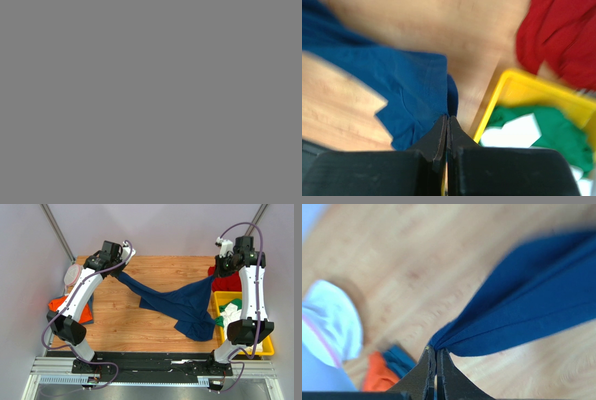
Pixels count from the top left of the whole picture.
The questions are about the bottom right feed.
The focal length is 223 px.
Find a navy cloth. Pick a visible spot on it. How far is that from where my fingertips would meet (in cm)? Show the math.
Where the fingertips would meet: at (436, 352), depth ≈ 14.9 cm
Navy cloth: at (565, 291), depth ≈ 29.8 cm
Forward = object depth − fingertip depth = 29.8 − 14.9 = 14.9 cm
Right of the fingertips ≈ 17.4 cm
Down from the fingertips ≈ -6.3 cm
Straight-line distance = √(forward² + right² + down²) = √(14.9² + 17.4² + (-6.3)²) = 23.8 cm
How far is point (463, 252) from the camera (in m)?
0.378
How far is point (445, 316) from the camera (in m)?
0.412
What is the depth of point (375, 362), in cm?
42.0
